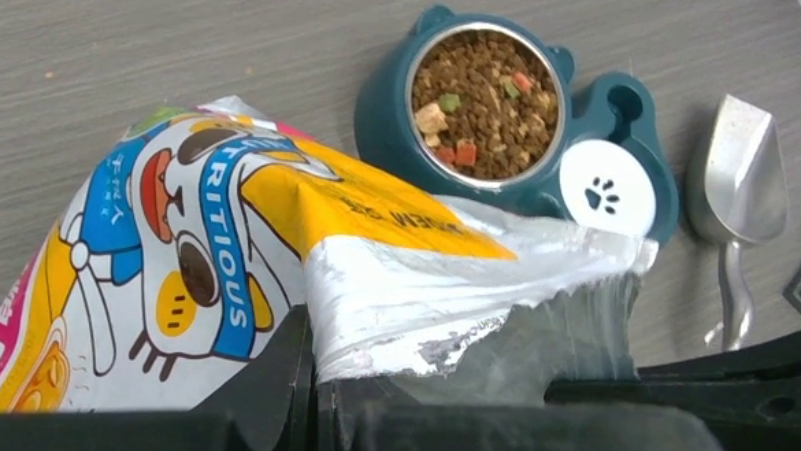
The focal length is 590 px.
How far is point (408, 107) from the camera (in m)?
0.407
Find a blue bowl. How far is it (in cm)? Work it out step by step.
Pixel: (600, 183)
Edges: (366, 82), (660, 150)
Size in the image = √((660 - 366)² + (150 - 82)²) = 302 px
Physical size ≈ 24.5 cm
Distance = focal length · physical size / size in the image = 590 · 24.5 / 302 = 47.9 cm
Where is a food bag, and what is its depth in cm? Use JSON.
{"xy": [225, 225], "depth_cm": 16.9}
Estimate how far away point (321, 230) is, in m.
0.130
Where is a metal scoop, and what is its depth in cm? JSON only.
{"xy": [737, 193], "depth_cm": 50.8}
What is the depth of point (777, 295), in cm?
50.6
